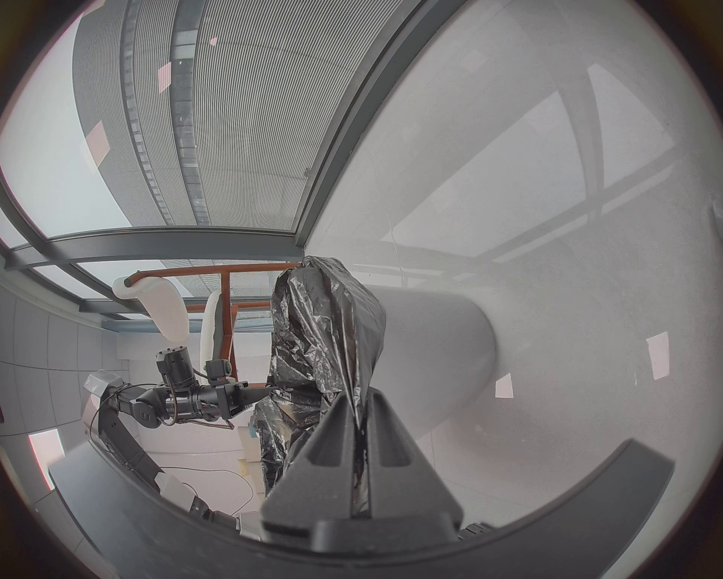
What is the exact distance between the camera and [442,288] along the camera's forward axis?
301 millimetres

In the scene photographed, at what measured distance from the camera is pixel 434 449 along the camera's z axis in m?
0.299

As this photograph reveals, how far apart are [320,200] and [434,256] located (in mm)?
599

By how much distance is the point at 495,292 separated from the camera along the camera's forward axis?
22.3 cm

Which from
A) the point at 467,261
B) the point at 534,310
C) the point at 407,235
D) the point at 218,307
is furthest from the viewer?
the point at 218,307

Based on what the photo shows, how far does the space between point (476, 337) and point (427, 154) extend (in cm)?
32.1

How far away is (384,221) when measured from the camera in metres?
0.434

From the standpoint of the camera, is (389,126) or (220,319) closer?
(389,126)

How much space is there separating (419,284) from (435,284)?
0.038m

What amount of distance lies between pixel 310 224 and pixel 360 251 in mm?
464

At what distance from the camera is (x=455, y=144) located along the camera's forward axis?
0.251 meters

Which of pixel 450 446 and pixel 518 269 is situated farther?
pixel 450 446

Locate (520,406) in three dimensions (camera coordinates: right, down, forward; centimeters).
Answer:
(20.2, 14.8, 18.0)

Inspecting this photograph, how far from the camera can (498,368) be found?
214 millimetres

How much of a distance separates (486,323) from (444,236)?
147 mm

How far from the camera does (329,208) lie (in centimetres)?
71.8

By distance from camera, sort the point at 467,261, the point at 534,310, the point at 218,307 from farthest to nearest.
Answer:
1. the point at 218,307
2. the point at 467,261
3. the point at 534,310

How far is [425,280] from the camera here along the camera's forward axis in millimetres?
334

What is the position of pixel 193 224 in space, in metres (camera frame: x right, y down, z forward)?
(-0.886, -0.345, 0.802)

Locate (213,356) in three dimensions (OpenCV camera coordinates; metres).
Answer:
(-0.388, 0.175, 0.424)

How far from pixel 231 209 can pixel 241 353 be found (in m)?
2.547

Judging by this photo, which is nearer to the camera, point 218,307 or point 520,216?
point 520,216

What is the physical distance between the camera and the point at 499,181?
7.97 inches
